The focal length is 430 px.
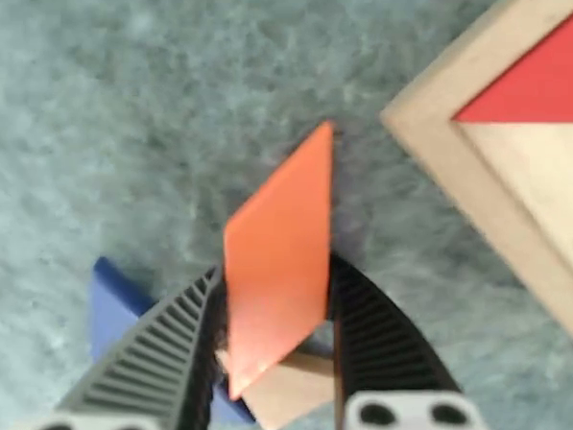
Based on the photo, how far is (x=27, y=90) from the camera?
0.316 feet

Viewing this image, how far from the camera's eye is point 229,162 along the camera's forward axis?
104mm

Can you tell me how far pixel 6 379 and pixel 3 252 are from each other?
0.04 meters

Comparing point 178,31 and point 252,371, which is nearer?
point 178,31

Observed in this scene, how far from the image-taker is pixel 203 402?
0.294ft

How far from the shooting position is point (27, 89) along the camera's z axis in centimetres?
9.6

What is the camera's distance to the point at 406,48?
0.312ft

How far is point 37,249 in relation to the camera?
0.368 feet

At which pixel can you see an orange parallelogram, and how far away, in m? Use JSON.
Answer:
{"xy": [279, 244], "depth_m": 0.106}

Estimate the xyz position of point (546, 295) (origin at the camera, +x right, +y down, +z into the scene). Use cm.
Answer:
(6.8, 2.1, 11.4)

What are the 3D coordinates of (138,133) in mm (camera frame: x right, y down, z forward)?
(-34, -19, 101)

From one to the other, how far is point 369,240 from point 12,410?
0.12 metres

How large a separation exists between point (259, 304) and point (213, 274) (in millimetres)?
14

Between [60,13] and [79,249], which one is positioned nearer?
[60,13]

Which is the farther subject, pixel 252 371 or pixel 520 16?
pixel 252 371

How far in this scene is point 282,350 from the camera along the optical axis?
0.12 meters

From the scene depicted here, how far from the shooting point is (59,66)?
94 mm

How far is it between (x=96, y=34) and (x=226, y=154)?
0.120 feet
